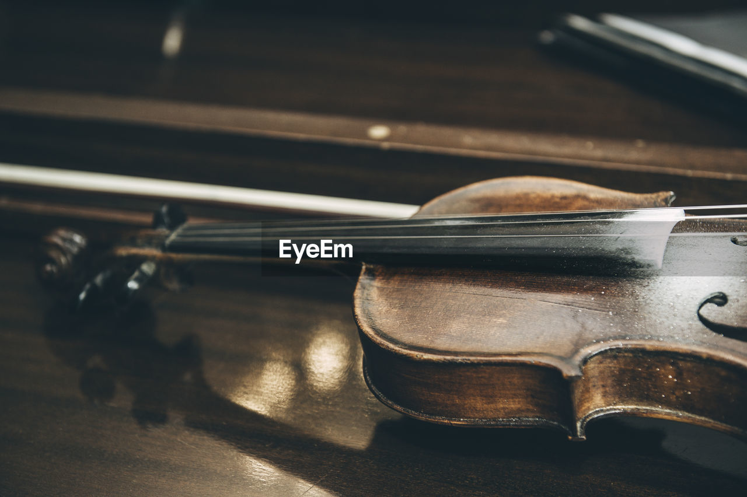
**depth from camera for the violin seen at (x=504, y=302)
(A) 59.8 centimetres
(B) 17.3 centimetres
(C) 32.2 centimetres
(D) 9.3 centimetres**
(C)

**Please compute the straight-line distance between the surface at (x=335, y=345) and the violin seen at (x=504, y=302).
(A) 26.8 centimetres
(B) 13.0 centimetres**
(B)

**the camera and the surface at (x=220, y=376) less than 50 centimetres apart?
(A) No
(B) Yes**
(B)

